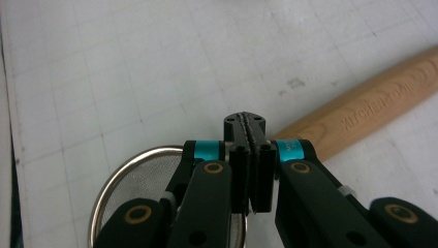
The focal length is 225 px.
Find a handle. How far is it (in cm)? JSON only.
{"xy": [372, 109], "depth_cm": 10.4}
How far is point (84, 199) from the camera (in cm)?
11.6
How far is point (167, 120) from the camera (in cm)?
12.4
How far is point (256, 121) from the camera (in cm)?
8.9
